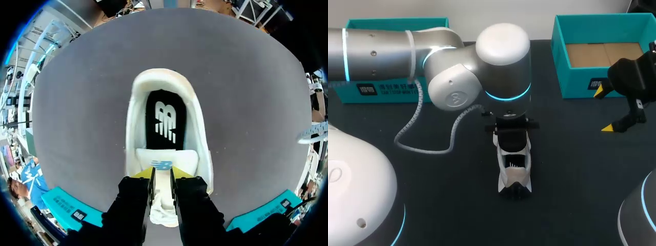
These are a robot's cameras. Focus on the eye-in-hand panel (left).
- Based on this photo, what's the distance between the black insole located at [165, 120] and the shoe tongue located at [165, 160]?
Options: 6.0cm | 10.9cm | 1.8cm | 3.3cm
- 6.0cm
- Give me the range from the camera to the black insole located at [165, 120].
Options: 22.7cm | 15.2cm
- 15.2cm
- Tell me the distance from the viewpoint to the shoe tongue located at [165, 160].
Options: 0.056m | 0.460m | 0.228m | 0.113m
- 0.113m
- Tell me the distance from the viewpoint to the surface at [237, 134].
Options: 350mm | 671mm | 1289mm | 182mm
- 182mm
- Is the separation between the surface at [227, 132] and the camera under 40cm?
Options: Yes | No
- Yes
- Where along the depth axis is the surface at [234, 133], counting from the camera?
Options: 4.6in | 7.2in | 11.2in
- 7.2in
